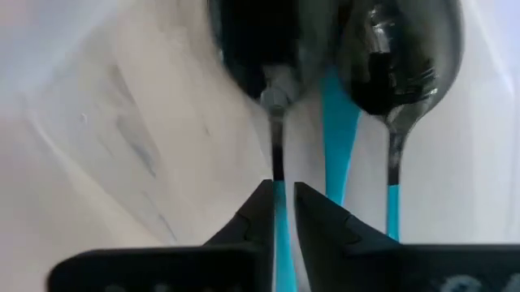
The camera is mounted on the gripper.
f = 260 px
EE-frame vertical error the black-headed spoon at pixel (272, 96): 39 mm up
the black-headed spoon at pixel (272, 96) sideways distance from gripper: 8 mm to the left
